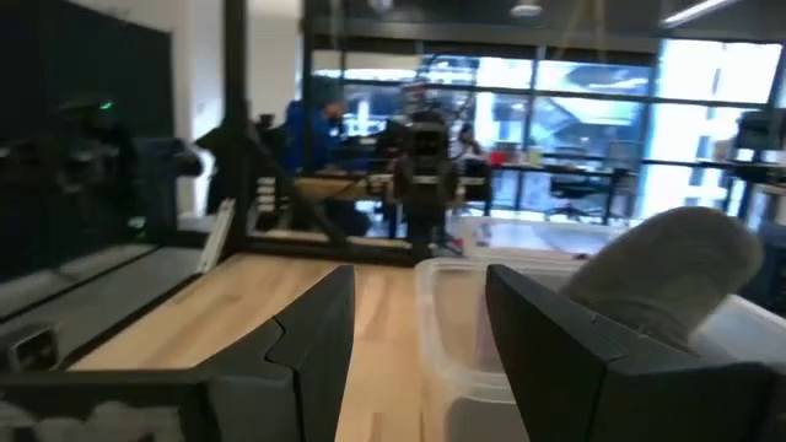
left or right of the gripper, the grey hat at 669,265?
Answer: right
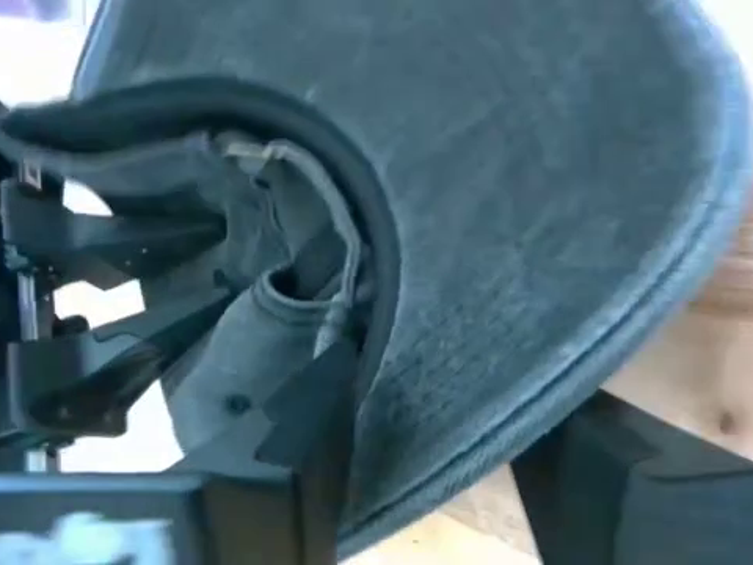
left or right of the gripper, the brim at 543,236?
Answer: right
